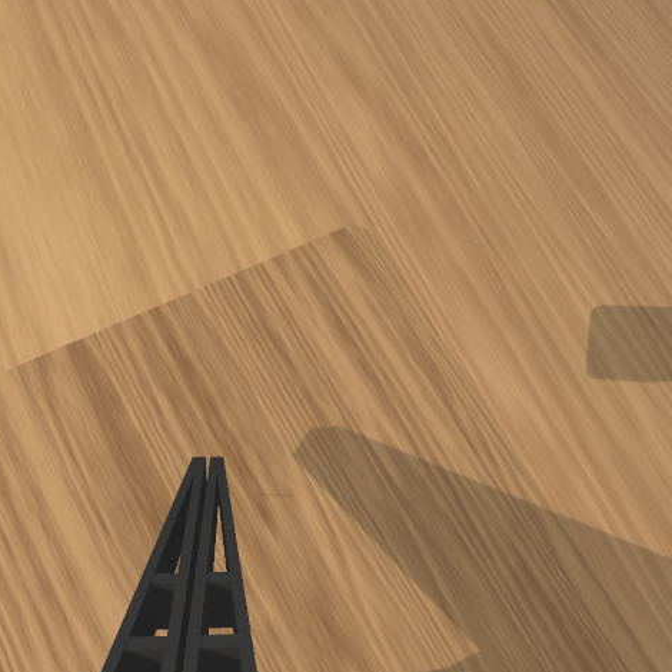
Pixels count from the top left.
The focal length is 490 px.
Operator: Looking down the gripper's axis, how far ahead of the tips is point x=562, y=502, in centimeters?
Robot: Approx. 3.3 centimeters.
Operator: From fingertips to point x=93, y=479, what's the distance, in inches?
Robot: Distance is 1.3 inches.
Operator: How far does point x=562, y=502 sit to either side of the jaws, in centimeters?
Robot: That's 10.7 centimeters right.
